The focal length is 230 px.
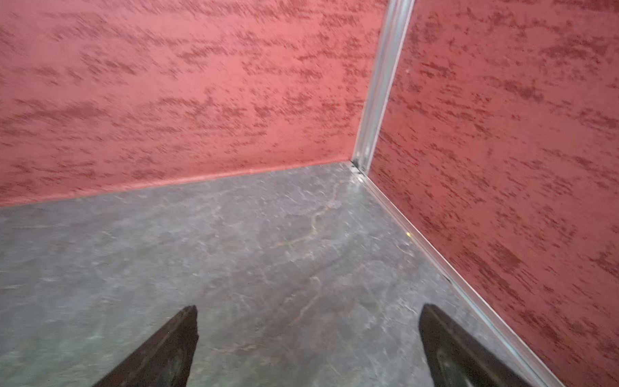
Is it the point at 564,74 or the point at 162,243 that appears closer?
the point at 564,74

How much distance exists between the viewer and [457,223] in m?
0.396

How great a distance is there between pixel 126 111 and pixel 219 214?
0.211m

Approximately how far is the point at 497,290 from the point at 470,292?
0.123 ft

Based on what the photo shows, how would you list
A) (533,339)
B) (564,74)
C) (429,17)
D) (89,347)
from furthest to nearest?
(429,17)
(533,339)
(564,74)
(89,347)

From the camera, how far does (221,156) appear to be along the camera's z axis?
0.459 m

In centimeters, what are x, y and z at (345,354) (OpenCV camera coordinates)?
(3.9, 16.2, 25.1)

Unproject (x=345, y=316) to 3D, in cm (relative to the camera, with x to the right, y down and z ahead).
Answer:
(4.3, 13.8, 28.1)

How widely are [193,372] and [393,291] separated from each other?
24.6 centimetres

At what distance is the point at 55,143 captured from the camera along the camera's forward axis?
34.6cm

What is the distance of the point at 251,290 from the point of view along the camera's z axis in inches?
11.57

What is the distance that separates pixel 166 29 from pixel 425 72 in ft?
1.372

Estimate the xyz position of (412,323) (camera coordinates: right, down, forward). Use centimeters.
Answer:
(12.5, 14.7, 28.3)

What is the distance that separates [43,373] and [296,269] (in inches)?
10.38

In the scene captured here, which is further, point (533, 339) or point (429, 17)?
point (429, 17)

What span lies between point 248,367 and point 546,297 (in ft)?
1.214

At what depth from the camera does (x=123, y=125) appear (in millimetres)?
368

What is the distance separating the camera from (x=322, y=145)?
0.543 m

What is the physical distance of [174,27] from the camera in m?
0.325

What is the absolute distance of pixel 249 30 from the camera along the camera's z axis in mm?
362

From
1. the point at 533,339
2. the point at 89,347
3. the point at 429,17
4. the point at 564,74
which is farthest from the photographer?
the point at 429,17

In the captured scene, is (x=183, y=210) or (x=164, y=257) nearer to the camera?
(x=164, y=257)

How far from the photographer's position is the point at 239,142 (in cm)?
45.8
